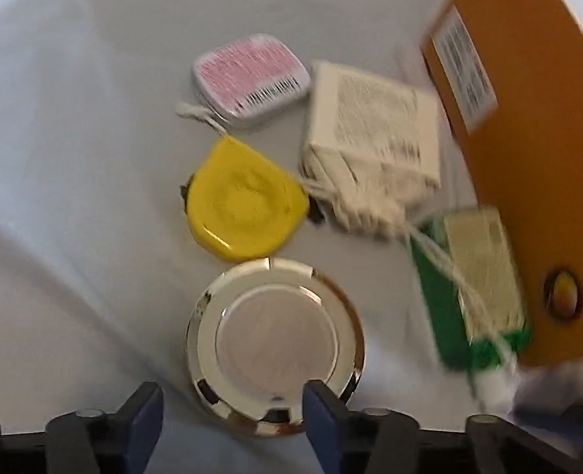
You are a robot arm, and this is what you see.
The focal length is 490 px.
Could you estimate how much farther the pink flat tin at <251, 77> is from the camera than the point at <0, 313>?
Around 6.0 cm.
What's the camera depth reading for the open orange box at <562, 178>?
Around 20.8 cm.
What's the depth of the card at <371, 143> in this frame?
Around 23.7 cm.
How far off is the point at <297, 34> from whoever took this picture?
Around 29.2 cm.
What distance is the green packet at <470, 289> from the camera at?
Around 22.5 cm.
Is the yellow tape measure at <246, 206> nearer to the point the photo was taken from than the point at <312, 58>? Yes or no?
Yes.
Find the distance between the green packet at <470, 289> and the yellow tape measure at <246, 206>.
Around 11.3 cm.
